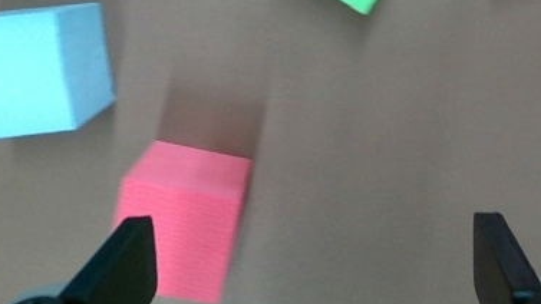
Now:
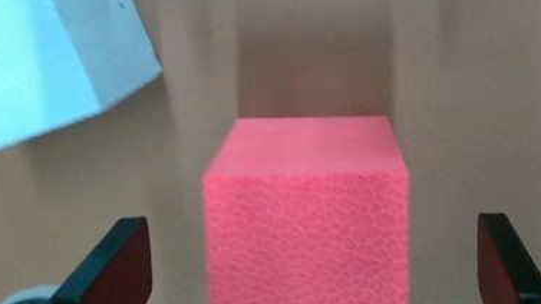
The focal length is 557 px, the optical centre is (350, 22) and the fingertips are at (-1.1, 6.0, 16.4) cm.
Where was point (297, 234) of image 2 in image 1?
[170, 222]
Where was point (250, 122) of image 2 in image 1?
[162, 145]
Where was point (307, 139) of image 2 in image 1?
[193, 166]
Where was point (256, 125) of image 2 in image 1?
[165, 148]
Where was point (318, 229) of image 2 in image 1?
[182, 222]
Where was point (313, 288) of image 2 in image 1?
[172, 256]
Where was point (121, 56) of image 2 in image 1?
[92, 91]
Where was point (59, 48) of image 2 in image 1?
[59, 89]
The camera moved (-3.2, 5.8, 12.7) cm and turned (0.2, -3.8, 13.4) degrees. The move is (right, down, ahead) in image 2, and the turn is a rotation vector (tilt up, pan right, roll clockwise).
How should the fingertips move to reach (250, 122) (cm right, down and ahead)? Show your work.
In image 1: (162, 145)
Lens distortion: small
Without the rotation = (162, 145) rotated by (-0.2, 3.8, -13.4) degrees = (235, 180)
Disparity in y = 180 - 122 = 58 px
Pixels from centre = 180 - 22 = 158 px
Depth = (focal length * move down - pixels from centre * move ahead) / disparity = (557 * 5.8 - 158 * 12.7) / 58 = (3230.6 - 2006.6) / 58 = 1224 / 58 = 21.1 cm
Right of the camera = (x - centre x) * depth / focal length = (250 - 350) * 21.1 / 557 = -3.8 cm
Down from the camera = (y - centre y) * depth / focal length = (122 - 22) * 21.1 / 557 = 3.8 cm
From the fingertips = (right, down, depth) - fingertips = (-3.8, 3.8, 21.1) - (-1.1, 6.0, 16.4) = (-2.7, -2.2, 4.7) cm
If I closed now, would that point be between the fingertips? no
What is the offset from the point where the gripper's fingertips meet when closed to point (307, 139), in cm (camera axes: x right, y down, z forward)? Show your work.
In image 1: (193, 166)
Lens distortion: small
Without the rotation = (193, 166) rotated by (-0.2, 3.8, -13.4) degrees = (269, 194)
Disparity in y = 194 - 139 = 55 px
Pixels from centre = 194 - 22 = 172 px
Depth = (focal length * move down - pixels from centre * move ahead) / disparity = (557 * 5.8 - 172 * 12.7) / 55 = (3230.6 - 2184.4) / 55 = 1046.2 / 55 = 19.0 cm
Right of the camera = (x - centre x) * depth / focal length = (307 - 350) * 19.0 / 557 = -1.5 cm
Down from the camera = (y - centre y) * depth / focal length = (139 - 22) * 19.0 / 557 = 4.0 cm
From the fingertips = (right, down, depth) - fingertips = (-1.5, 4.0, 19.0) - (-1.1, 6.0, 16.4) = (-0.4, -2.0, 2.6) cm
If I closed now, would that point be between the fingertips? no
